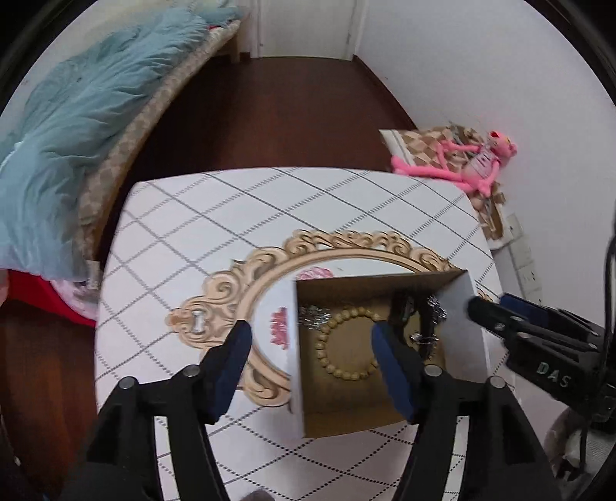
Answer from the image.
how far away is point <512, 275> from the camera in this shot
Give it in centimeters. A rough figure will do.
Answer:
approx. 57 centimeters
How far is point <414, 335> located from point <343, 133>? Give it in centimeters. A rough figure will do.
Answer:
approx. 111 centimeters
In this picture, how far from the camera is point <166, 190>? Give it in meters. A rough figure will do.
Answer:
approx. 0.29 meters
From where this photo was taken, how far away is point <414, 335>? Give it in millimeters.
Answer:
approx. 233 millimeters
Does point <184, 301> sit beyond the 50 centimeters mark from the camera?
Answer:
no
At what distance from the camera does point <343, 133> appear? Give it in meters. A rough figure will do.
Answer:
approx. 1.06 meters
